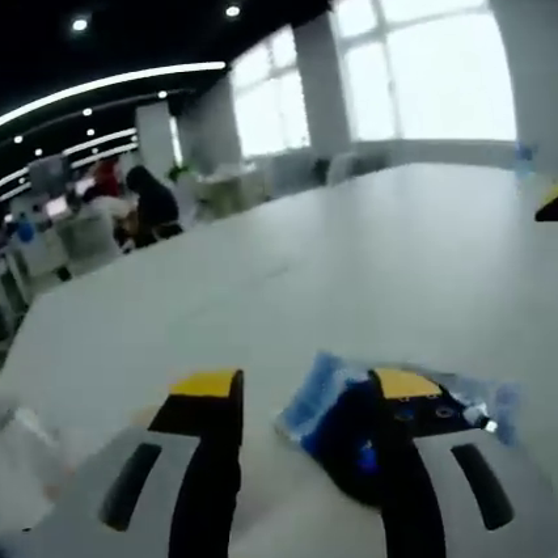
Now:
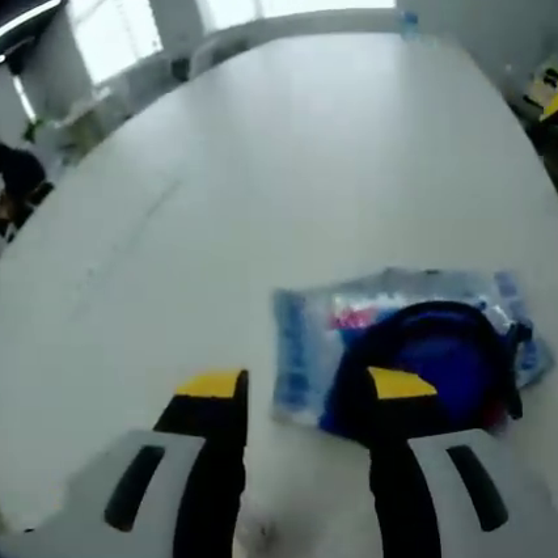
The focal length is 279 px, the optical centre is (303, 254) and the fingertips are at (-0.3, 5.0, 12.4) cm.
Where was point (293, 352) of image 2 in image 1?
[314, 392]
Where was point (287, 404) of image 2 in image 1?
[292, 425]
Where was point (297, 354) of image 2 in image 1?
[317, 394]
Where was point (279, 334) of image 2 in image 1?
[309, 377]
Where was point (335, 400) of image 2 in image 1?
[324, 425]
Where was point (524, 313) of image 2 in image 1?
[510, 419]
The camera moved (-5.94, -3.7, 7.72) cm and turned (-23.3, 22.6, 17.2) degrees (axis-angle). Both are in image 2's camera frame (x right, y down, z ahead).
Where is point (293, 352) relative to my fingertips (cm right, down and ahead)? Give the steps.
Match in image 1: (314, 392)
Lens distortion: too large to triangulate
Depth: about 18.5 cm
Right of the camera: about -0.6 cm
Down from the camera: about 6.8 cm
From the fingertips = (right, down, depth) - fingertips = (-0.6, 6.8, 18.5) - (-0.3, 5.0, 12.4) = (-0.3, 1.8, 6.1) cm
Between the fingers? no
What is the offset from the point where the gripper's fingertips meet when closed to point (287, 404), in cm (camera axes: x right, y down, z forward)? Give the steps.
Match in image 1: (292, 425)
Lens distortion: too large to triangulate
Depth: about 16.5 cm
Right of the camera: about -1.0 cm
Down from the camera: about 9.9 cm
From the fingertips = (right, down, depth) - fingertips = (-1.0, 9.9, 16.5) - (-0.3, 5.0, 12.4) = (-0.7, 4.9, 4.1) cm
Between the fingers? no
